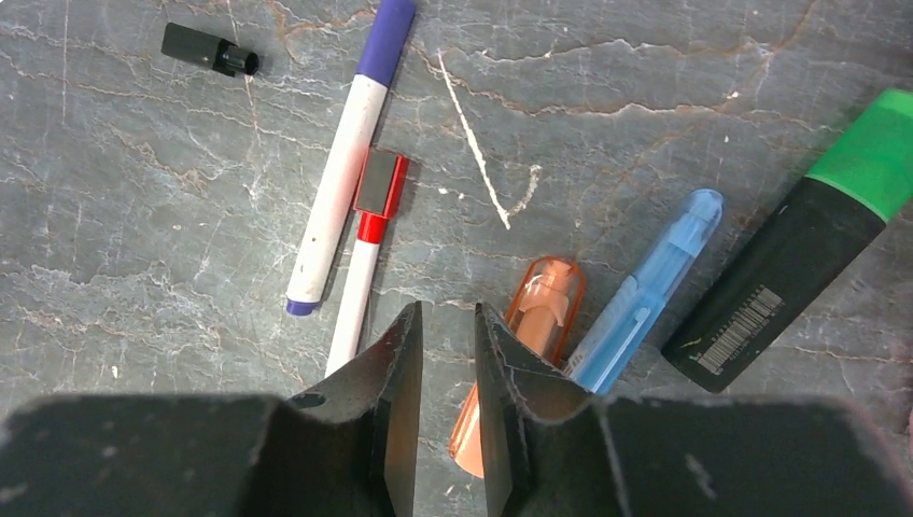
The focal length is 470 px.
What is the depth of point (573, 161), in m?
0.165
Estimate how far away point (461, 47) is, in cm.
16.7
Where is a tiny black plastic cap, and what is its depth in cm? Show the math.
Position in the image: (200, 49)
Edge pixels: (163, 37), (258, 67)
Span in pixels = sqrt((258 - 163)**2 + (67 - 37)**2) = 100 px
Actual span ~ 3.6 cm
Depth = focal length * actual span / span in pixels = 470 * 3.6 / 100 = 16.9 cm
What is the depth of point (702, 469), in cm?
3.2
